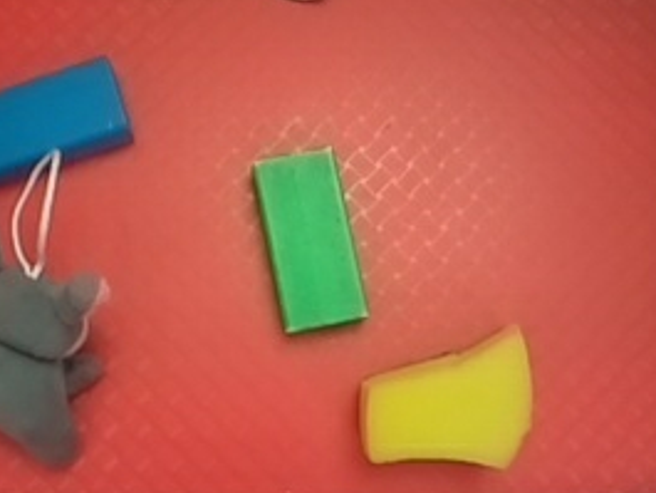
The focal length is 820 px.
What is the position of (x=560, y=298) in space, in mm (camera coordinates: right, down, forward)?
(86, 19, 302)

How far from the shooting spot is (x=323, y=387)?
0.29 m

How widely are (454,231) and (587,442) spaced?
9.0cm

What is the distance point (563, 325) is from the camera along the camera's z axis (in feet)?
0.99

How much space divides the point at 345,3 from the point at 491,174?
86mm

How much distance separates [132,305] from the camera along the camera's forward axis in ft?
0.96

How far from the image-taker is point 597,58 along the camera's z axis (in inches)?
12.63

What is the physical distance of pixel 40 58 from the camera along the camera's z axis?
307mm

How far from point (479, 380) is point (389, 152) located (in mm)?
93

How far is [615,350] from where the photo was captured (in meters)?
0.30

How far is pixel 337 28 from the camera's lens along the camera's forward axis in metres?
0.32

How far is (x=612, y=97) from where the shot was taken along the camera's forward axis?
0.32m

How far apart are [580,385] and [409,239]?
0.268 feet

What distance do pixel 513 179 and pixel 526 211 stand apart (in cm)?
1.3

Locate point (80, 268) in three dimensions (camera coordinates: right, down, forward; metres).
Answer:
(-0.090, 0.008, 0.294)

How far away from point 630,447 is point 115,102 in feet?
0.73

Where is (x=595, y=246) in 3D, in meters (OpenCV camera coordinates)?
(0.099, 0.000, 0.307)

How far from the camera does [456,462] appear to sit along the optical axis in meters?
0.27
